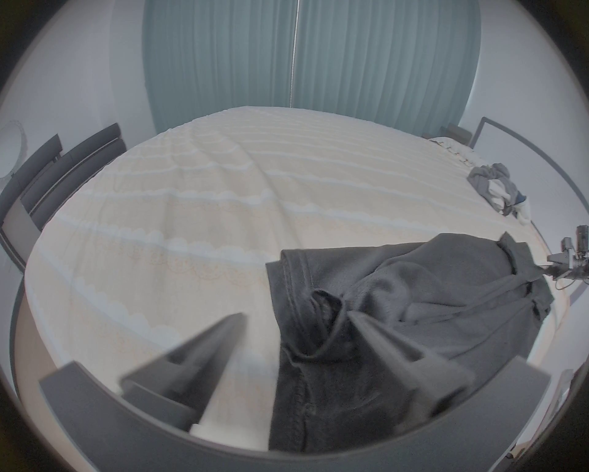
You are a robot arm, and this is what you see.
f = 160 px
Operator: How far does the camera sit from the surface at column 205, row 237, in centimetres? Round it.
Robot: 14 cm
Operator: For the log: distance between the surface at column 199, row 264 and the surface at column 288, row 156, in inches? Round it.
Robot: 9 in
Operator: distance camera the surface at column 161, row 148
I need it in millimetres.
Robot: 317 mm
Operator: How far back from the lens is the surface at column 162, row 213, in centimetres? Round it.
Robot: 16 cm
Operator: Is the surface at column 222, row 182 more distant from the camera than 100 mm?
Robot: Yep
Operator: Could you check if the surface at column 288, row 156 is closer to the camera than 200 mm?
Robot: Nope
